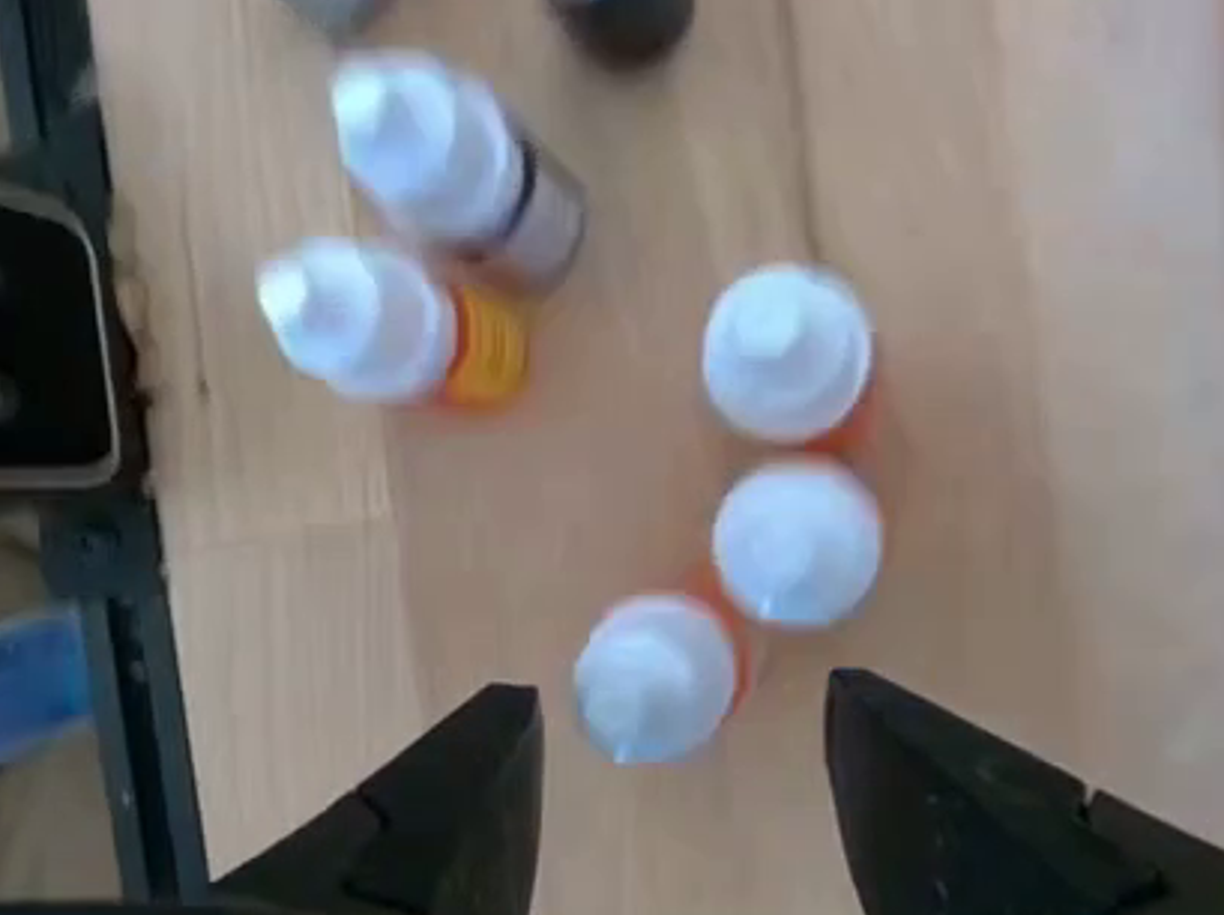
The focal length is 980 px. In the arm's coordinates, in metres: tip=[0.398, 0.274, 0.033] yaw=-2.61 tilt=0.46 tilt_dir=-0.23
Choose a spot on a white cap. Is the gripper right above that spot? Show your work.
White cap: pixel (800, 518)
Going straight down, the gripper lands at: (688, 708)
Offset right in the image ≈ 0.014 m
Offset up in the image ≈ 0.021 m
Image right, in the arm's axes = (cos(yaw), sin(yaw)) = (cos(-2.61), sin(-2.61)) = (-0.862, -0.507)
Image up, in the arm's axes = (-sin(yaw), cos(yaw)) = (0.507, -0.862)
Move = offset right × image right + offset up × image up = 0.014 × (-0.862, -0.507) + 0.021 × (0.507, -0.862) = (-0.001, -0.025) m
New position = tip + move = (0.398, 0.274) + (-0.001, -0.025) = (0.397, 0.249) m
Length of the move = √((-0.001)² + (-0.025)²) = 0.025 m
Lined up (within 0.02 m)? 0.025 ≥ 0.02, so no
